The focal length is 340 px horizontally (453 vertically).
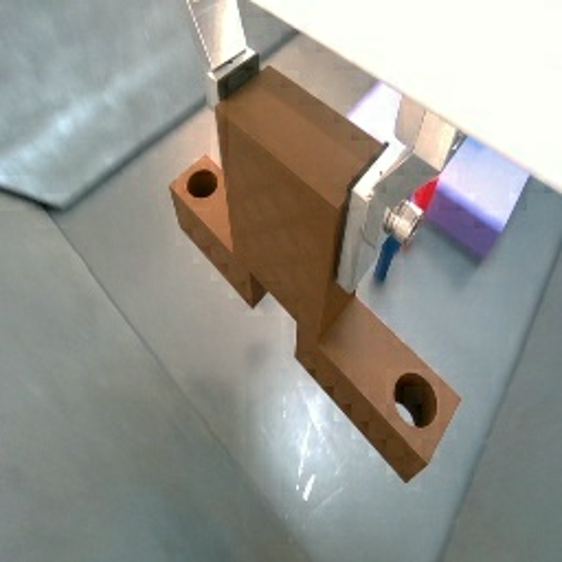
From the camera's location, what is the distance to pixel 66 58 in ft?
1.545

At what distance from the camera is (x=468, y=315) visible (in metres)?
0.421

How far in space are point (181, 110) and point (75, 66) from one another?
0.154m

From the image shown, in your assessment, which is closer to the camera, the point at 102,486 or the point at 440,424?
the point at 440,424

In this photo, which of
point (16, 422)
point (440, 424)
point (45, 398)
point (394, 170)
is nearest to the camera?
point (394, 170)

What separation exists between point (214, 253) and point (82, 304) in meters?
0.250

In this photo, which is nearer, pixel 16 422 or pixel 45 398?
pixel 16 422

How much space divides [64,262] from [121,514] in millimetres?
272

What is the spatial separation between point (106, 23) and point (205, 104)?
6.54 inches

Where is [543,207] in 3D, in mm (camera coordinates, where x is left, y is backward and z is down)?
(-394, -498, -81)

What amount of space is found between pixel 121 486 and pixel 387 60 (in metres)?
0.271

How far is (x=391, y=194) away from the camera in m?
0.099

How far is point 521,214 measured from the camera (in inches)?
19.41

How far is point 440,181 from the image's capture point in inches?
17.40

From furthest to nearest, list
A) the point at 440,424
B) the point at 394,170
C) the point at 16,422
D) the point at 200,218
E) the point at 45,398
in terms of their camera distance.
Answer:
the point at 45,398 > the point at 16,422 > the point at 200,218 > the point at 440,424 > the point at 394,170

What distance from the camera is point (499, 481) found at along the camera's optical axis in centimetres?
32.1

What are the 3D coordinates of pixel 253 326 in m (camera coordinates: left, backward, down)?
(0.025, -0.411, 0.041)

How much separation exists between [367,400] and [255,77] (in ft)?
0.361

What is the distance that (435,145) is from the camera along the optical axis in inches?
3.34

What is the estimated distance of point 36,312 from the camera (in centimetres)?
32.2

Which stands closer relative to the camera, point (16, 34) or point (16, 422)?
point (16, 422)

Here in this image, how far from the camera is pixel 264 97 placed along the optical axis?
12.7 cm

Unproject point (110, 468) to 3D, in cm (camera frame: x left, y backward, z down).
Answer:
(12.4, -25.6, 10.6)
